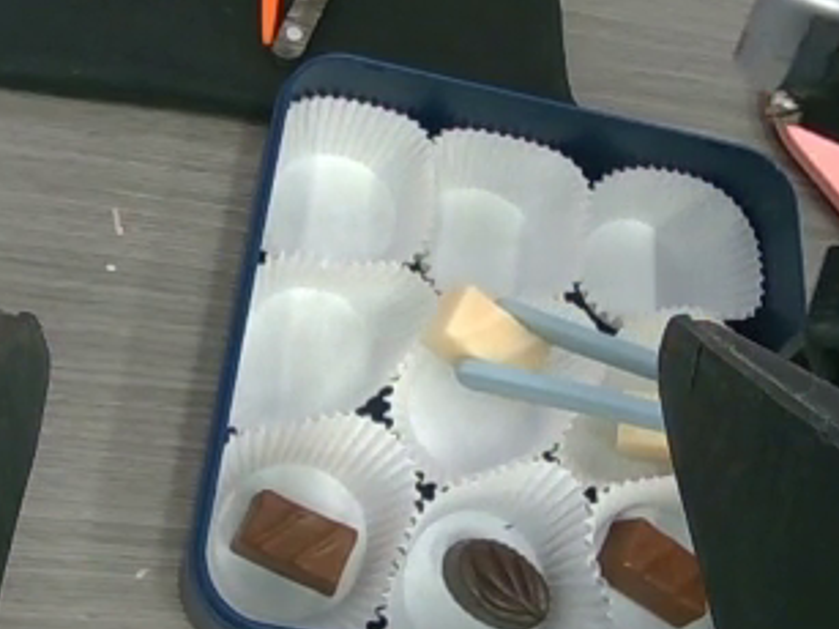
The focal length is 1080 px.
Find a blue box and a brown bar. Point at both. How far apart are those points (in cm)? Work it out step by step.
Blue box: at (605, 143), depth ≈ 38.4 cm
Brown bar: at (291, 540), depth ≈ 32.2 cm
Gap in the image plane ≈ 16.3 cm
Depth gap = 38.4 - 32.2 = 6.2 cm
Distance = sqrt(gap in the image plane^2 + depth gap^2) = sqrt(16.3^2 + 6.2^2) = 17.4 cm
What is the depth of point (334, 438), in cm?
33.7
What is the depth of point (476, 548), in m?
0.337
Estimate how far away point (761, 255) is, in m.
0.383
